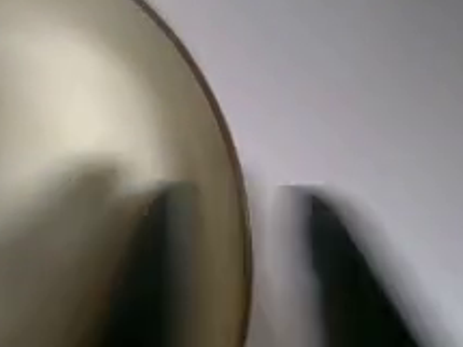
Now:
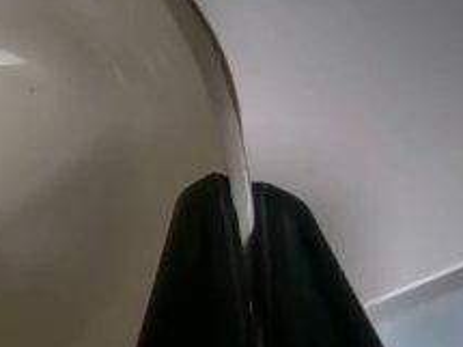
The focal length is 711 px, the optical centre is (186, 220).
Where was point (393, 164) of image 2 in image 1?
[423, 286]
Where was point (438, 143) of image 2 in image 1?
out of view
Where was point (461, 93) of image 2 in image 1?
out of view
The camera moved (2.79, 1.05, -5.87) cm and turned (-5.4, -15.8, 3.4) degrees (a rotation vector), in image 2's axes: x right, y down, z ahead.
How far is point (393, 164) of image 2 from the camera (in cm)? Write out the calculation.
Same point in image 1: (423, 286)
Lens distortion: small
Without the rotation = (423, 286) rotated by (5.4, 15.8, -3.4) degrees = (671, 201)
Shift in x = 671 - 393 = 278 px
Pixels from centre = 671 - 186 = 485 px
Depth = (focal length * move right - pixels from centre * move ahead) / shift = (711 * 2.79 - 485 * (-5.87)) / 278 = (1983.69 - (-2846.95)) / 278 = 4830.64 / 278 = 17.4 cm
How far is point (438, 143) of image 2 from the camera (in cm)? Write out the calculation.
Same point in image 1: out of view, so can't triangulate
Estimated depth: about 17.1 cm
